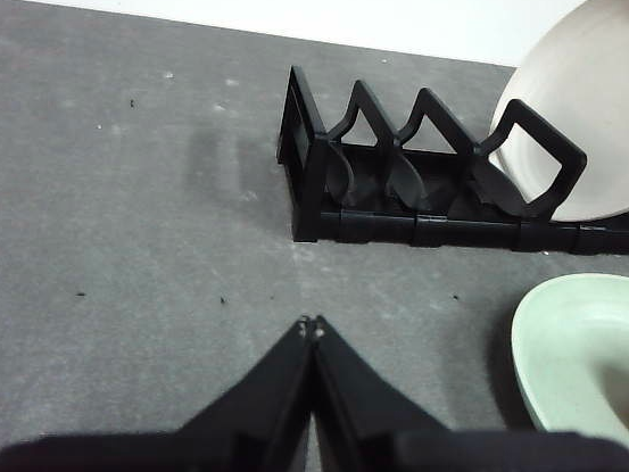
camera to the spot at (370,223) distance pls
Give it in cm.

34.9

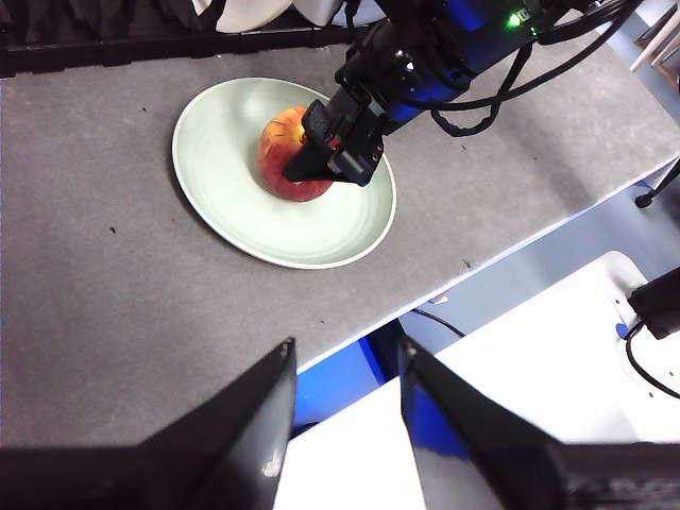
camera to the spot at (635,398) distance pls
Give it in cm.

49.1

